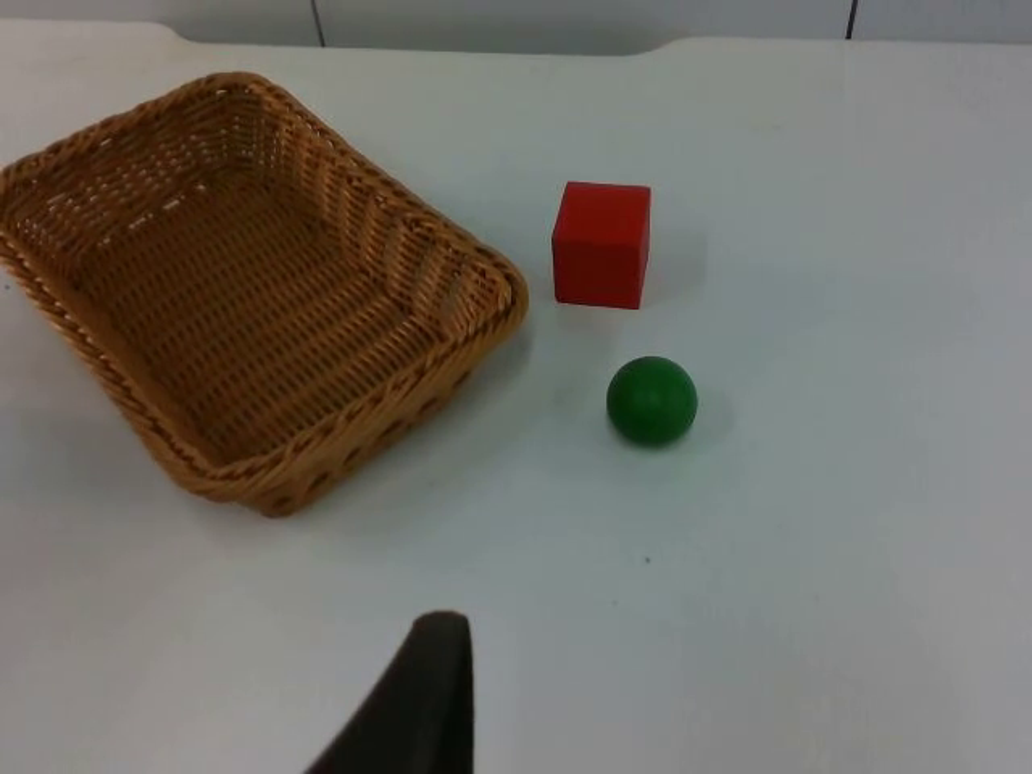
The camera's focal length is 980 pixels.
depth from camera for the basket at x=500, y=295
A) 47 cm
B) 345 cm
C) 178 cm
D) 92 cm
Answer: A
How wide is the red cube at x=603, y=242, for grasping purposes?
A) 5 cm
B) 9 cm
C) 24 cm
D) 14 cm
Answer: A
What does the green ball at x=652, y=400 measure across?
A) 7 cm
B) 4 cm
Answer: B
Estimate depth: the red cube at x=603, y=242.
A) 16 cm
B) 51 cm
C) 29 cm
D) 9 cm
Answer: B
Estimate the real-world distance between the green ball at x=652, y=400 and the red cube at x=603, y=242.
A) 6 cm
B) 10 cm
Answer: B
